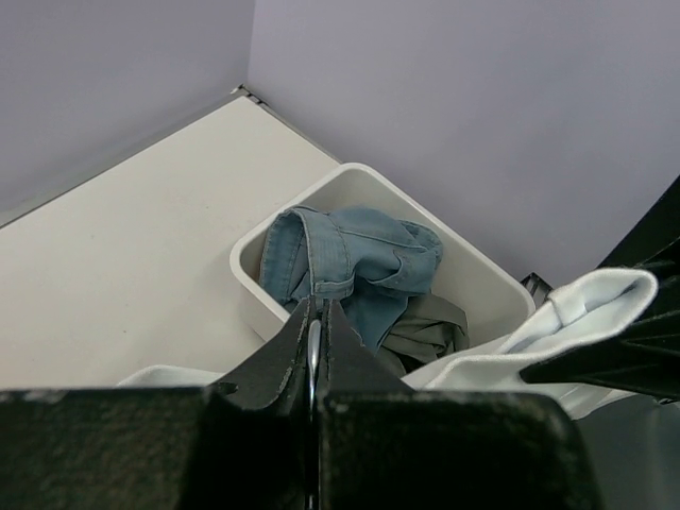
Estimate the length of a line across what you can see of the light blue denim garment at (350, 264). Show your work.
Physical size ≈ 20.0 cm
Edge pixels: (272, 225), (412, 296)
Size in the image = sqrt((412 - 272)^2 + (296 - 225)^2) = 157 px
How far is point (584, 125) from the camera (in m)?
0.61
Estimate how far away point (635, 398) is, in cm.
74.8
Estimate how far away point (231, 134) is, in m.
0.83
